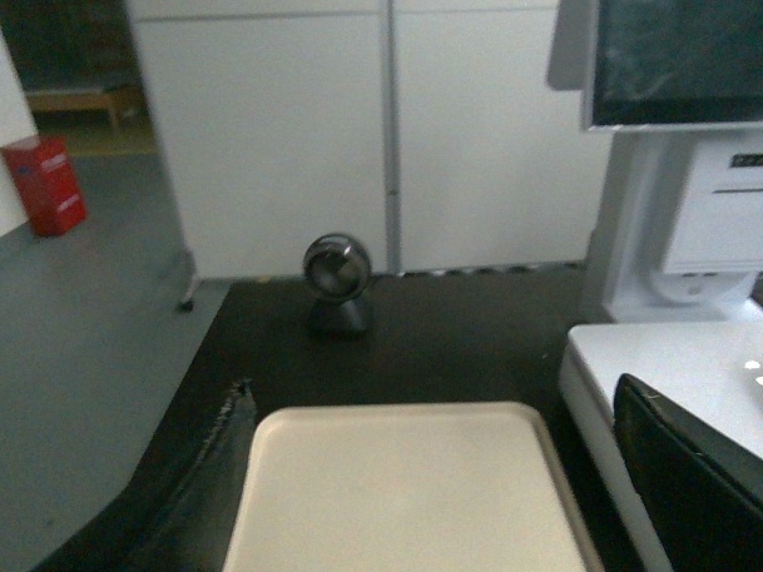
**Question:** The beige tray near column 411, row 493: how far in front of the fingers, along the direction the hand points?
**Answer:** Roughly 230 mm

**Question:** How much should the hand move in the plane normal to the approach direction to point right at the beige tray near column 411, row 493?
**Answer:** Right by 17 mm / down by 328 mm

